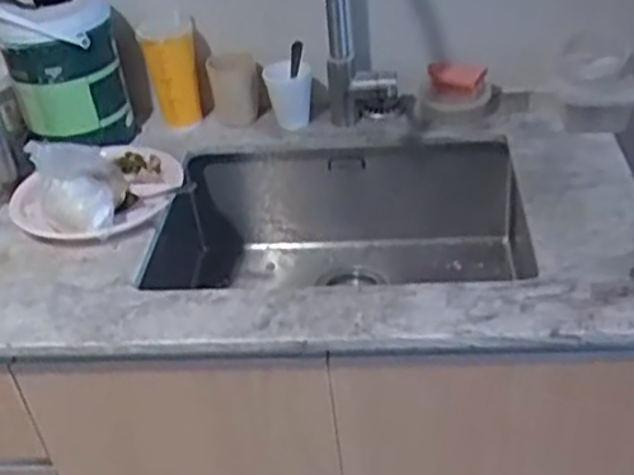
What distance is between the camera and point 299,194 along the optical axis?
1.34 metres

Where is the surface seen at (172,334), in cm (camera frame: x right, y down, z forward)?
(-16.4, 11.0, 92.1)

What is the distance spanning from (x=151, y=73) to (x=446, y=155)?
0.48 metres

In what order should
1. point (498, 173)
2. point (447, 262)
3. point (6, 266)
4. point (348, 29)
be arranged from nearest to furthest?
point (6, 266), point (348, 29), point (498, 173), point (447, 262)

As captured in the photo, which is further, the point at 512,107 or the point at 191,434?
the point at 512,107

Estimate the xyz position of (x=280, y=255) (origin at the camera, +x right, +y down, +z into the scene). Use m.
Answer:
(-0.063, 0.032, 1.397)

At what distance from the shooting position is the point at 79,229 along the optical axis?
107.1 centimetres

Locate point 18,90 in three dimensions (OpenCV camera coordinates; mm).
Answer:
(-447, -220, 1228)

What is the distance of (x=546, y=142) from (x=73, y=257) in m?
0.71

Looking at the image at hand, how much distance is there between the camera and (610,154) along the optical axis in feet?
3.97

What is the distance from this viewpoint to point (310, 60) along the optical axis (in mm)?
1251

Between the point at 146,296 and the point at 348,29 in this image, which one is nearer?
the point at 146,296

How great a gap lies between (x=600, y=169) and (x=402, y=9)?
0.40 meters

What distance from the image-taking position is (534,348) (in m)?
0.90

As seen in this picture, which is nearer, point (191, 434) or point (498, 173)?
point (191, 434)

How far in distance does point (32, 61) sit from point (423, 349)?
70.3cm

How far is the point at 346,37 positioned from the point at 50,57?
0.42 m

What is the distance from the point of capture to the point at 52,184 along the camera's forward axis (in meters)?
1.04

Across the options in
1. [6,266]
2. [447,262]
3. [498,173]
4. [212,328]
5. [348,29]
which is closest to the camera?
[212,328]

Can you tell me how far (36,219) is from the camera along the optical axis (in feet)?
3.66

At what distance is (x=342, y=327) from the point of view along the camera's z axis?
91.4 cm

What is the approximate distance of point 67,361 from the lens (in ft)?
3.12

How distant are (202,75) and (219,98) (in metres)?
0.07
